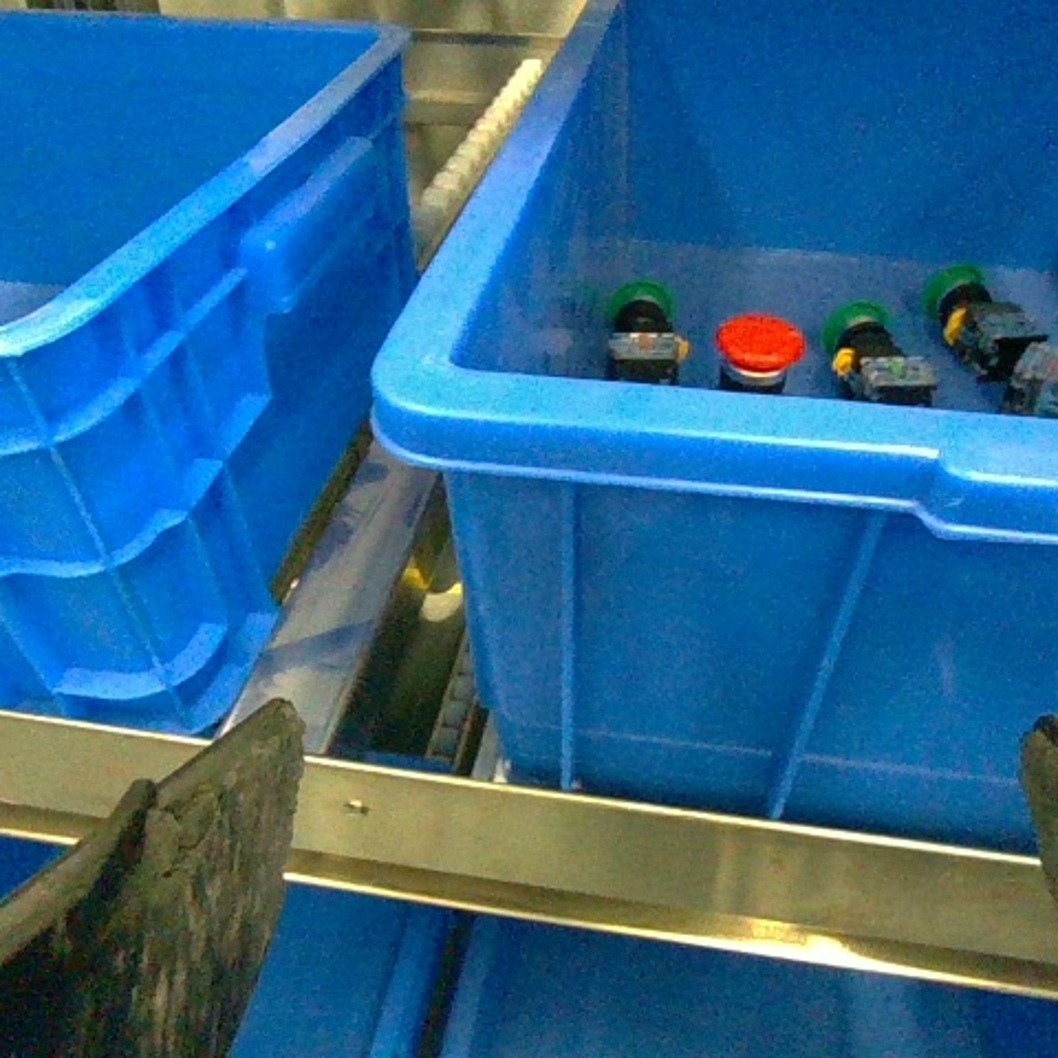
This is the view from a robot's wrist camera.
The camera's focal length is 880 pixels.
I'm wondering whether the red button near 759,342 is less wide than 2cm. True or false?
False.
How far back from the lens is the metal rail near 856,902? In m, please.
0.270m.
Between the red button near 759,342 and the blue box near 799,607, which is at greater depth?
The red button.
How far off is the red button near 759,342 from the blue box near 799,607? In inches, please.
8.9in.
